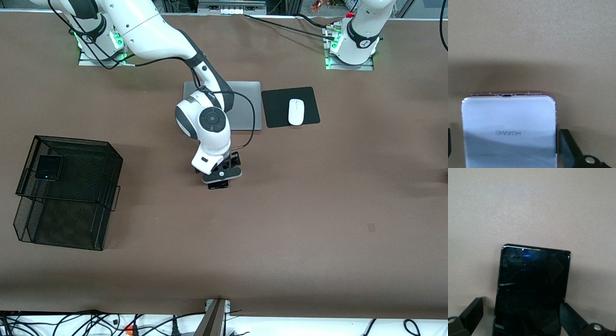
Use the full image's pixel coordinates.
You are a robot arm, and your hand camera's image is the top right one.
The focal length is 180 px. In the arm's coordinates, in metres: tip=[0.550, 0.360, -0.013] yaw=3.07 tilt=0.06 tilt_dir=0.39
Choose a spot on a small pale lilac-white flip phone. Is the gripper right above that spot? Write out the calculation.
Small pale lilac-white flip phone: pixel (510, 135)
Where the gripper would land: (504, 133)
Offset right in the picture ~ 0.007 m
Offset up in the picture ~ 0.010 m
Picture right, in the arm's axes = (cos(yaw), sin(yaw)) = (cos(3.07), sin(3.07)) = (-0.997, 0.072)
Picture up, in the arm's axes = (-sin(yaw), cos(yaw)) = (-0.072, -0.997)
Move = offset right * picture right + offset up * picture up = 0.007 * (-0.997, 0.072) + 0.010 * (-0.072, -0.997) = (-0.008, -0.009) m
Goal = tip + move = (0.550, 0.360) + (-0.008, -0.009) = (0.542, 0.351) m
Distance to move = sqrt((-0.008)**2 + (-0.009)**2) = 0.012 m
Lined up (within 0.02 m)? 0.012 < 0.02, so yes
